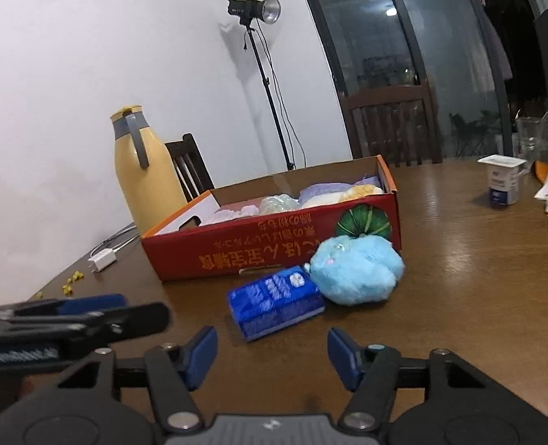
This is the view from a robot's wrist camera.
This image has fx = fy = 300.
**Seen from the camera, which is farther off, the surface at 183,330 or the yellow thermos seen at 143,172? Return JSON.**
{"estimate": "yellow thermos seen at 143,172"}

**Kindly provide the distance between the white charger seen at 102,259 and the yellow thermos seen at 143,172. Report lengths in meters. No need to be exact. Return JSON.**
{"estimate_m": 0.21}

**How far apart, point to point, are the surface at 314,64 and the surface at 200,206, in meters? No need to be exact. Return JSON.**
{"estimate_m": 1.63}

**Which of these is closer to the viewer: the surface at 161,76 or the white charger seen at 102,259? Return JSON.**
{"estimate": "white charger seen at 102,259"}

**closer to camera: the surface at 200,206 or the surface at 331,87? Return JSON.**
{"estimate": "surface at 200,206"}

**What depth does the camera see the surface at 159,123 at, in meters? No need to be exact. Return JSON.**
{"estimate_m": 1.15}

